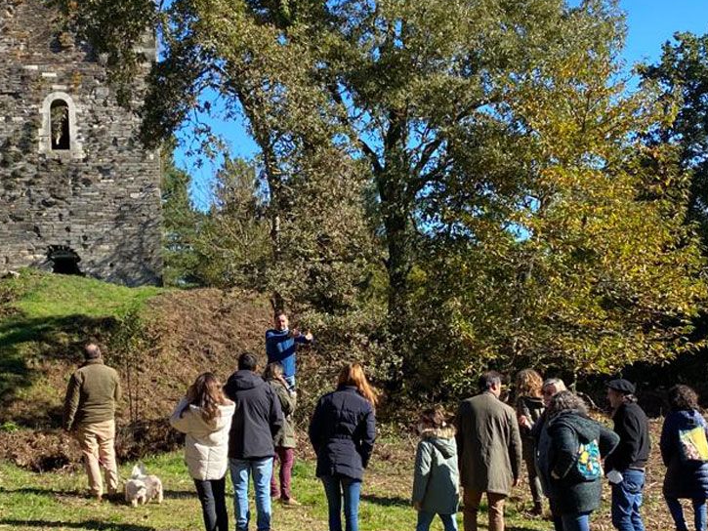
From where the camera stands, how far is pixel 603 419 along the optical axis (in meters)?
13.7

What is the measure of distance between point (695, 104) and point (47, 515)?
2089cm

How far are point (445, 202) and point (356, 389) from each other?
22.9ft

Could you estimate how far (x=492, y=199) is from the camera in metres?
12.7

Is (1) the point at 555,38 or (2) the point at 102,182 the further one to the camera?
(2) the point at 102,182

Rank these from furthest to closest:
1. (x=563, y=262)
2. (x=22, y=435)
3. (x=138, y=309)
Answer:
(x=138, y=309), (x=22, y=435), (x=563, y=262)

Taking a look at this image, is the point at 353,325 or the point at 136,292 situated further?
the point at 136,292

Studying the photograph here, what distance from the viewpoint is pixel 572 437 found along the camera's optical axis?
20.7 ft

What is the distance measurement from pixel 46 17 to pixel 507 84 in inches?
567

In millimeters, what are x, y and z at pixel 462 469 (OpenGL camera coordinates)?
(854, -1609, -7091)

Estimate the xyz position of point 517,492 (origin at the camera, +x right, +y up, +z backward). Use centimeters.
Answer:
(191, -266, -1055)

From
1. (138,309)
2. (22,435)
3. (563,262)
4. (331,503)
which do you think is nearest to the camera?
(331,503)

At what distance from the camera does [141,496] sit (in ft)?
29.2

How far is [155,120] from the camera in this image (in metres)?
15.4

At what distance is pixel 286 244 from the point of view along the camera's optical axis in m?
12.1

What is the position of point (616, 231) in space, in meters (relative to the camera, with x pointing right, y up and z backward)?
(3.23, 0.42, -11.07)

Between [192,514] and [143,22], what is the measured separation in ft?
29.9

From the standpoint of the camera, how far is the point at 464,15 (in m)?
13.4

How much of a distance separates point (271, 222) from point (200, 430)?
590 centimetres

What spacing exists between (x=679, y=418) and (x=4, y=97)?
19850 millimetres

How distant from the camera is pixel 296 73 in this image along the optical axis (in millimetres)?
12945

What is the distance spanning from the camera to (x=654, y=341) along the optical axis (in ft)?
42.9

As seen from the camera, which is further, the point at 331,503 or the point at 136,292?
the point at 136,292
